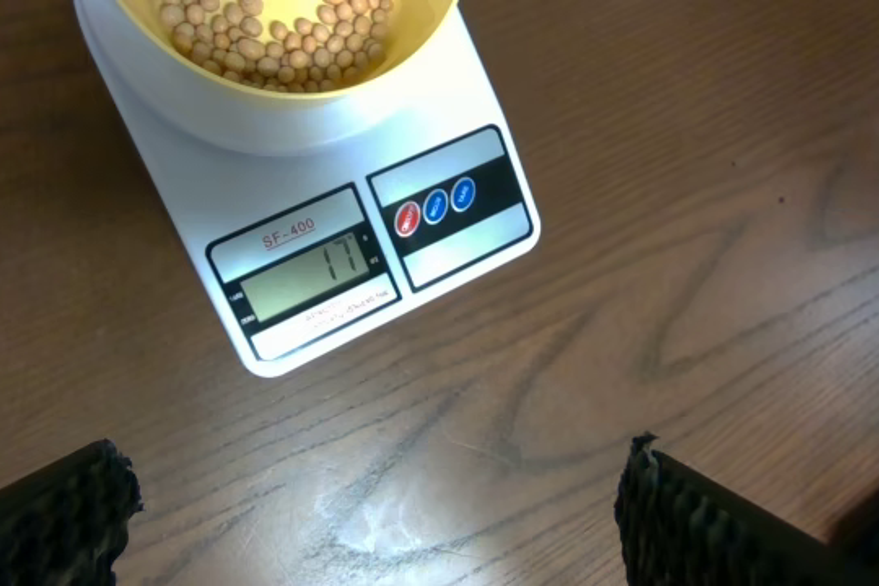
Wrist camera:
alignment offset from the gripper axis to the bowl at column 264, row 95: Left by 3 centimeters, then up by 6 centimeters
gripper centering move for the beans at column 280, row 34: Left by 4 centimeters, then up by 7 centimeters
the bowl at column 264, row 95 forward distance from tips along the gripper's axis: 9 centimeters
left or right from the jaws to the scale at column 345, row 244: Left
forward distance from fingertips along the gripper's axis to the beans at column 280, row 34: 14 centimeters
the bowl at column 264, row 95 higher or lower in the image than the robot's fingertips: Higher
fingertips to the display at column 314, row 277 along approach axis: 13 centimeters
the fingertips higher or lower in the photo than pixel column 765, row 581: Higher
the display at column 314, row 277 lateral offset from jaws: Left by 3 centimeters
